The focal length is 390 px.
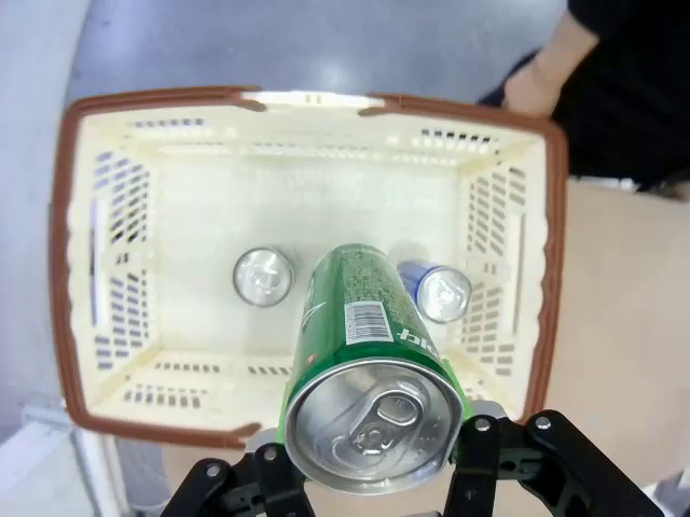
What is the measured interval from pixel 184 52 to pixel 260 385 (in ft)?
4.547

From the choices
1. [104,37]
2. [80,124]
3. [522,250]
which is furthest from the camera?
[104,37]

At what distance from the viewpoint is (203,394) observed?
0.327 metres

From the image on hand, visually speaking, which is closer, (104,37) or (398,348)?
(398,348)

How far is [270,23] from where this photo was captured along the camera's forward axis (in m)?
1.219

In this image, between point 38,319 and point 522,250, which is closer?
point 522,250

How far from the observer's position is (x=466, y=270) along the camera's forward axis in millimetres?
447

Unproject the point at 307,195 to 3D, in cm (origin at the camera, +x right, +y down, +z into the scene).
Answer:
(-5.2, -9.7, 44.3)

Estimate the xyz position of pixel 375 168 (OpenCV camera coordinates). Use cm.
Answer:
(2.7, -13.1, 44.8)

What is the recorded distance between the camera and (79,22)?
1.125m

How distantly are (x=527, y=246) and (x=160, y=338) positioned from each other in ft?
1.370

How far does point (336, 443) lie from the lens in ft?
0.374

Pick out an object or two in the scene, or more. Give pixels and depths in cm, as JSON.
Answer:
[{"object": "basket", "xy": [312, 100], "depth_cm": 24.9}, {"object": "can", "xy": [373, 344], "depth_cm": 11.8}]

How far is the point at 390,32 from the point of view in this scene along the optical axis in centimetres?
126.8

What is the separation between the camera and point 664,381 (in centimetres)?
55.3

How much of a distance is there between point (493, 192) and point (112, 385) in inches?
16.39

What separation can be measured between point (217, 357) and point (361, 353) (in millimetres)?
365

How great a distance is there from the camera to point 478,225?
0.411m
